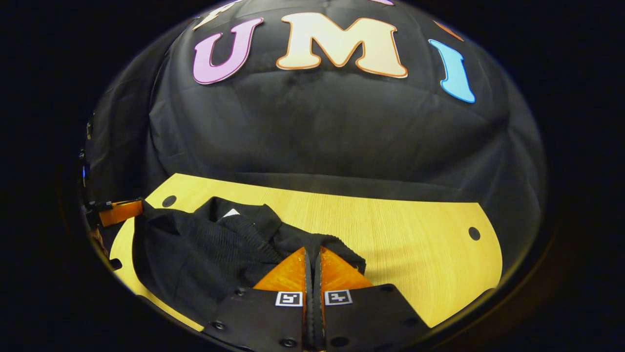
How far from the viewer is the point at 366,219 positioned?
306mm

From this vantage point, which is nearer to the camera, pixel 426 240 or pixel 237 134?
pixel 426 240

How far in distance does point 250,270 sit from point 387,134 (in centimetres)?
48.6

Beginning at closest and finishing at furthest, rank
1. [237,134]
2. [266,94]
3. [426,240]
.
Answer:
[426,240], [266,94], [237,134]

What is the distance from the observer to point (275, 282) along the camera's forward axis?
3.37 inches

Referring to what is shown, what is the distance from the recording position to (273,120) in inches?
16.35

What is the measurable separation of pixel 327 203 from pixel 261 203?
0.145m

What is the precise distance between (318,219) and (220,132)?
45.3cm

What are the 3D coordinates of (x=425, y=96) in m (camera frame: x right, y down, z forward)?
(0.347, -0.320, 0.296)

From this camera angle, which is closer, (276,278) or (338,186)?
(276,278)

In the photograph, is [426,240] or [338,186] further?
[338,186]

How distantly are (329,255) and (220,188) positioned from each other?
0.362 metres

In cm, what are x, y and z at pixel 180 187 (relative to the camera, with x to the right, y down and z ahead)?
(-38.8, -1.5, 37.2)

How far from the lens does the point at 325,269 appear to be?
103mm

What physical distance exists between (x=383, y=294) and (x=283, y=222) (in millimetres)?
239

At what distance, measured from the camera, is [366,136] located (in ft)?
1.355

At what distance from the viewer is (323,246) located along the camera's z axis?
0.150 metres

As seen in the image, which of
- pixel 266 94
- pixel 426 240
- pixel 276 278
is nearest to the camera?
pixel 276 278

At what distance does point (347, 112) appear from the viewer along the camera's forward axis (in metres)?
0.379

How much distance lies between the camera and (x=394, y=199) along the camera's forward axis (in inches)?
20.59

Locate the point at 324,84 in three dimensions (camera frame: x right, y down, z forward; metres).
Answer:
(0.044, -0.321, 0.338)

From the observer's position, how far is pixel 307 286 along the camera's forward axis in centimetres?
8.3

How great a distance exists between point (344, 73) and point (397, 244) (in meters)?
0.474
